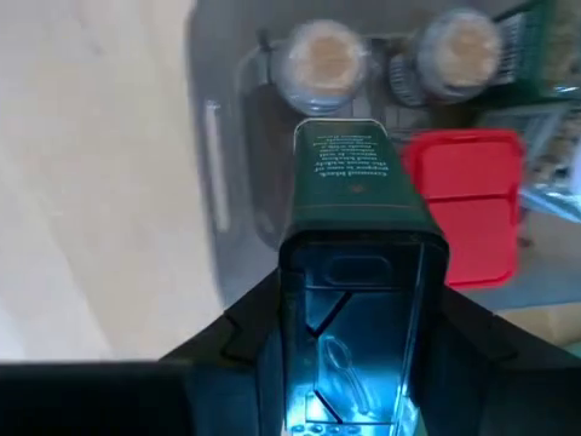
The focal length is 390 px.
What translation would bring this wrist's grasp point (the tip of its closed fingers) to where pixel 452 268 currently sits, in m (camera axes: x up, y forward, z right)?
(-0.003, 0.049, 0.050)

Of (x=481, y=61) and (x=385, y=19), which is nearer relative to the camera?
(x=481, y=61)

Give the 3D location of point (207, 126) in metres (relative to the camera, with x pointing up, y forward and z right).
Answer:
(0.053, 0.228, -0.047)

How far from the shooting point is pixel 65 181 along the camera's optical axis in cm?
23.4

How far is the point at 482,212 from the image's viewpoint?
5.98 inches

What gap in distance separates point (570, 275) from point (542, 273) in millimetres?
20

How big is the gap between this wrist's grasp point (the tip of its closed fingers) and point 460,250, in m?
0.071

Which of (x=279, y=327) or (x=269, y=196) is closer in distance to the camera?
(x=279, y=327)

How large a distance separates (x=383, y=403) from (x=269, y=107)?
0.586 ft

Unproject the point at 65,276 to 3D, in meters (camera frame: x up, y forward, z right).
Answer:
(-0.036, 0.247, -0.137)

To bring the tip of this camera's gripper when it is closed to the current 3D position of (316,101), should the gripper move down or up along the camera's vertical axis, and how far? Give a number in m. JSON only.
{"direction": "up", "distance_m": 0.068}

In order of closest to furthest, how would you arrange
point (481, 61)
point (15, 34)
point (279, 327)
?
point (279, 327)
point (481, 61)
point (15, 34)

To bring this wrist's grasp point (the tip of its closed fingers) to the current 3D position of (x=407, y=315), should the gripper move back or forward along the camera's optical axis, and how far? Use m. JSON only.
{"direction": "back", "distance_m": 0.032}

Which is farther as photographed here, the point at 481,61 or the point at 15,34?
the point at 15,34

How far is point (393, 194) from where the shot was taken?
8.2cm

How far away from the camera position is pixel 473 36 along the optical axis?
0.529ft

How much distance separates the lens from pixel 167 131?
0.229 meters

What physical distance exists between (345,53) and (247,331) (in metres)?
0.128

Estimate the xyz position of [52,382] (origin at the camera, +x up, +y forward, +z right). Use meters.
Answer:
(-0.014, 0.035, -0.021)

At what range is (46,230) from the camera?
0.788 ft

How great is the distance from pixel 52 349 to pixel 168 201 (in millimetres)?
124

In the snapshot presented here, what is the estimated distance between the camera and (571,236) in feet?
0.803

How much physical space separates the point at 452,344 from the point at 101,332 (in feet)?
0.798

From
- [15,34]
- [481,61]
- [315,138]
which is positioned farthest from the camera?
[15,34]

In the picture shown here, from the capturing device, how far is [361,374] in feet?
0.269

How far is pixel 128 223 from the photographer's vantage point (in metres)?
0.240

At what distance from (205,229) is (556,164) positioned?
0.184 metres
